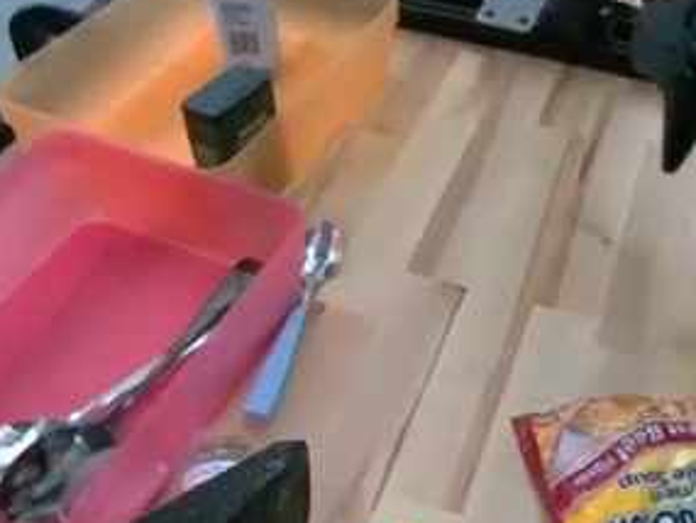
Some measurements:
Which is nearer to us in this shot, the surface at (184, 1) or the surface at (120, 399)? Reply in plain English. Closer: the surface at (120, 399)
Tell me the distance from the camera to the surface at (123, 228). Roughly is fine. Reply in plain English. It's 57 centimetres away.
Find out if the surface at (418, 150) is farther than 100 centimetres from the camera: No
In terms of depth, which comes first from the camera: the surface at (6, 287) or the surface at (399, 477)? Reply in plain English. the surface at (399, 477)
